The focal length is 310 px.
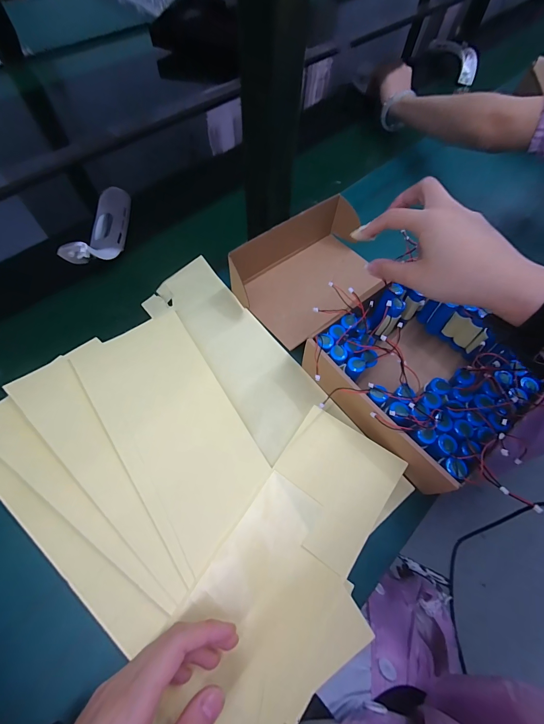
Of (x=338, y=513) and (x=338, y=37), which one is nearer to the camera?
(x=338, y=513)

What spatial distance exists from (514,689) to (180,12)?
1288 millimetres

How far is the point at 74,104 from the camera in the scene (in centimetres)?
84.6

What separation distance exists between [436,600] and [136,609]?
38.6cm

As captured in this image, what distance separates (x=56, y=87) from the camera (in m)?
0.816

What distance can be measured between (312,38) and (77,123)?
674 millimetres

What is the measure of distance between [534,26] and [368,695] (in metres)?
2.159

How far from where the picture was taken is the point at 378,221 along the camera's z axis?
29.6 centimetres

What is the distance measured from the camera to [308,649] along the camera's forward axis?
0.259 m

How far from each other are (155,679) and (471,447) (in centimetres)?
29.0

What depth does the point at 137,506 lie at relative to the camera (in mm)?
302

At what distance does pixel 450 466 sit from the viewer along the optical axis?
0.898 feet

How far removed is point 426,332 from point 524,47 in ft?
5.860

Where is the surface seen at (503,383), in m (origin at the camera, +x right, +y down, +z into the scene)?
(0.236, 0.022, 0.314)

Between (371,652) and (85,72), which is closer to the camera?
(371,652)

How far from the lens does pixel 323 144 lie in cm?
68.1

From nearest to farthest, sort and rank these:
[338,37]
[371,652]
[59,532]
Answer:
[59,532], [371,652], [338,37]

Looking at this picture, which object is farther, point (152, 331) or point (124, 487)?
point (152, 331)

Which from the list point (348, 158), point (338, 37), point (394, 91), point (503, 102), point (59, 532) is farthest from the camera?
point (338, 37)

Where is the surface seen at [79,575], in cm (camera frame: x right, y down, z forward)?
(-17.6, 19.5, 28.2)

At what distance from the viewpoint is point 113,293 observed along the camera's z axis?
48.7 centimetres

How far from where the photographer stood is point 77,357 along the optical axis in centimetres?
37.5

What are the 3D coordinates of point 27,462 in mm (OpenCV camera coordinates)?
(-252, 103, 318)
